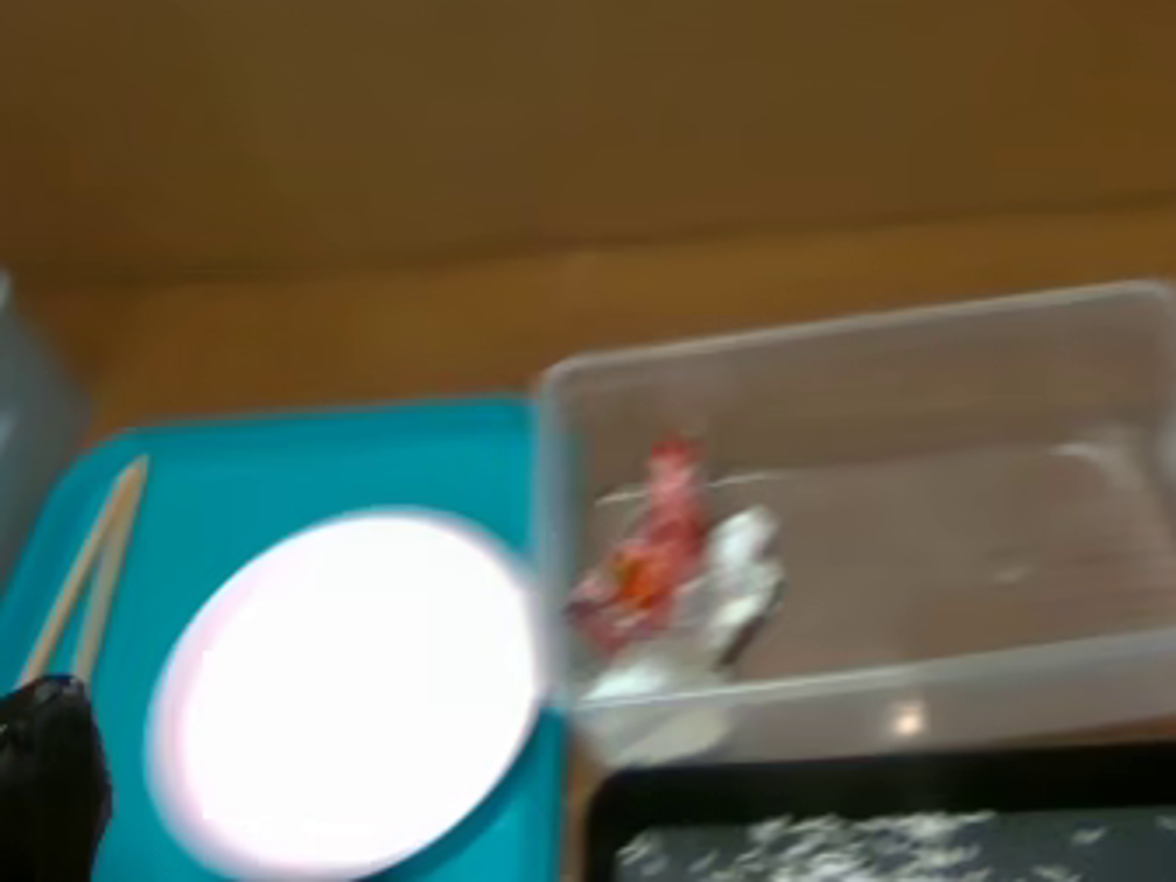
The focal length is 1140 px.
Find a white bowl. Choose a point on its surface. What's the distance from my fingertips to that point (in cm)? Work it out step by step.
Where the fingertips would meet: at (638, 741), depth ≈ 9.5 cm
White bowl: at (351, 677), depth ≈ 55.2 cm
Ahead = object depth − fingertip depth = 55.2 − 9.5 = 45.7 cm
Right of the fingertips ≈ -14.1 cm
Down from the fingertips ≈ 13.7 cm
Straight-line distance = √(ahead² + right² + down²) = √(45.7² + (-14.1)² + 13.7²) = 49.7 cm
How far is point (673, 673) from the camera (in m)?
0.508
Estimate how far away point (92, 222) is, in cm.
75.5
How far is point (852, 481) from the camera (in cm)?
60.5
